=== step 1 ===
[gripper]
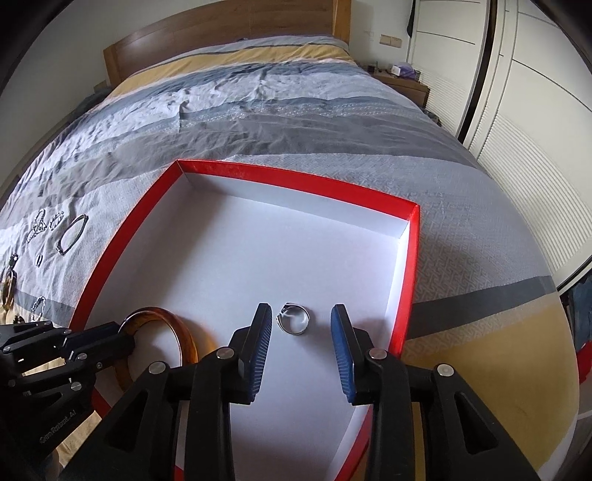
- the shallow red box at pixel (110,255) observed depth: 13 centimeters.
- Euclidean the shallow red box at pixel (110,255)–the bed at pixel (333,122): 33 centimeters.
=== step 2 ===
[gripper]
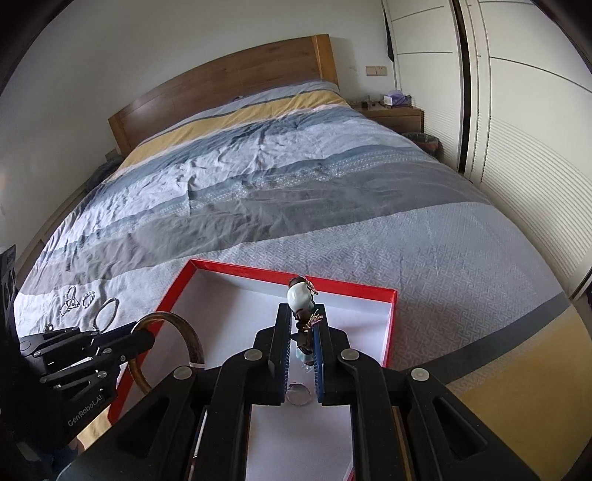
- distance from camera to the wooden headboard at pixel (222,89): 124 centimeters.
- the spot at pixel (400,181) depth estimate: 33 centimeters.
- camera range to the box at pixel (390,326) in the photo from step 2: 14 centimeters.
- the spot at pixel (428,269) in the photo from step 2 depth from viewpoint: 20 centimeters.
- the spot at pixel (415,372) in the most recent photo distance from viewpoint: 6 centimeters.
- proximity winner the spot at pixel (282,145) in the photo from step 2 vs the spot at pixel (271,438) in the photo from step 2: The spot at pixel (271,438) in the photo from step 2.
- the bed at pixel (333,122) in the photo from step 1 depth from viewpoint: 31 centimeters.
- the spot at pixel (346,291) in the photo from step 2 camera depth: 17 centimeters.
